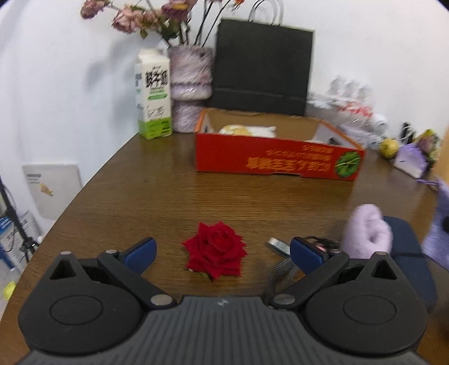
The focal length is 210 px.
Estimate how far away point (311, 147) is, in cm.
32.9
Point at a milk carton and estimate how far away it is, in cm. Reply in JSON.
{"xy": [153, 93], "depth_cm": 44.8}
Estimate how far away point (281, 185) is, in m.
0.336
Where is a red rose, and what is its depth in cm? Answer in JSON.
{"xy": [215, 254], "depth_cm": 17.4}
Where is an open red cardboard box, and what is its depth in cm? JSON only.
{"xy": [276, 157], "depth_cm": 33.9}
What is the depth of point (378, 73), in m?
0.527
